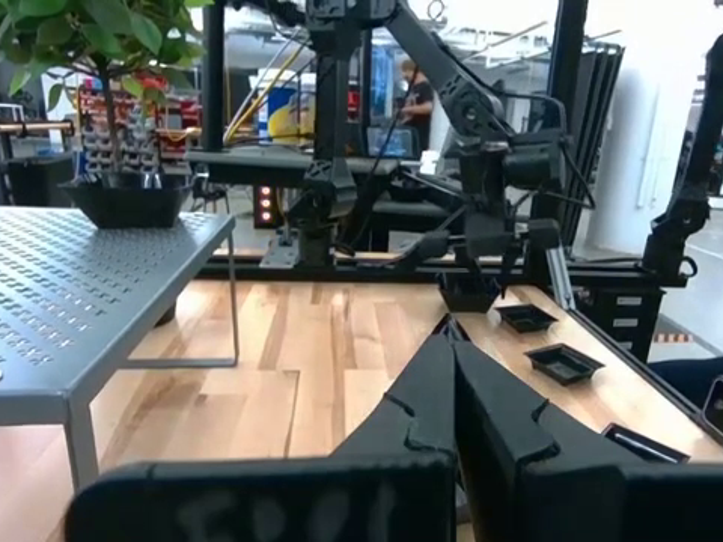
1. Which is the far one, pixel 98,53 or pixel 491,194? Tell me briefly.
I'd go with pixel 491,194.
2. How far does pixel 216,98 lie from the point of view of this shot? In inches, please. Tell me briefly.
35.3 inches or so.
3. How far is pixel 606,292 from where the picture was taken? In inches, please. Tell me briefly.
It's about 30.3 inches away.
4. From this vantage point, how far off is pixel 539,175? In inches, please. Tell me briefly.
Pixel 539,175 sits about 22.6 inches away.
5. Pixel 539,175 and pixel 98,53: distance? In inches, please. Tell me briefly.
approx 19.4 inches
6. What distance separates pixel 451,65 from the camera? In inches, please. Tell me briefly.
Estimated at 22.9 inches.
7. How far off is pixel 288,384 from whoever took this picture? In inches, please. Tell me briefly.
Roughly 20.0 inches.
